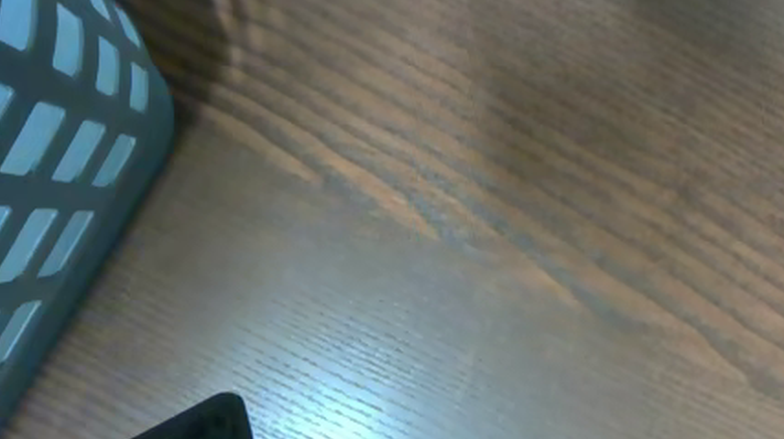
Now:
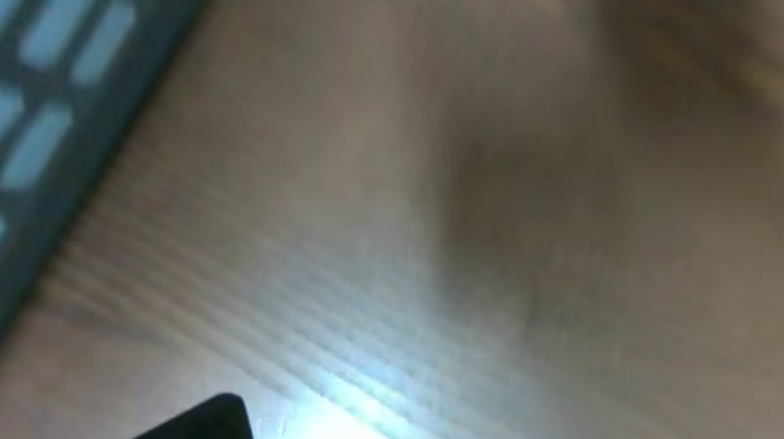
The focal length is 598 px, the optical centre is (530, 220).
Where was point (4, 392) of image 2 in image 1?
out of view
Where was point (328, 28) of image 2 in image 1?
[229, 259]
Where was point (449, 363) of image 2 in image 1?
out of view
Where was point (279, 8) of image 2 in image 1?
[186, 242]
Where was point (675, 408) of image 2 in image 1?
out of view
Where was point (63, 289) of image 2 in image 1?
out of view
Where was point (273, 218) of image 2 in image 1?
hidden
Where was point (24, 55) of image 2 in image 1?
out of view
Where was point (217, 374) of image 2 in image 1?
out of view
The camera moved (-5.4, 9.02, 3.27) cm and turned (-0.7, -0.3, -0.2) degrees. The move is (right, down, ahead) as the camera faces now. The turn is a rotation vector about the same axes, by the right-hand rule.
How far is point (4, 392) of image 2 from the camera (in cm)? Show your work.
Same point in image 1: out of view, so can't triangulate
Estimated depth ≈ 21.6 cm
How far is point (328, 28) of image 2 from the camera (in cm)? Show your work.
Same point in image 1: (229, 259)
Lens distortion: small
With the camera's turn undone = (229, 259) rotated by (0.7, 0.3, 0.2) degrees = (233, 251)
Shift in y = 251 - 28 = 223 px
Pixels from centre = 251 - 220 = 31 px
Depth = (focal length × move down - pixels from centre × move ahead) / shift = (598 × 9.02 - 31 × 3.27) / 223 = (5393.96 - 101.37) / 223 = 5292.59 / 223 = 23.7 cm
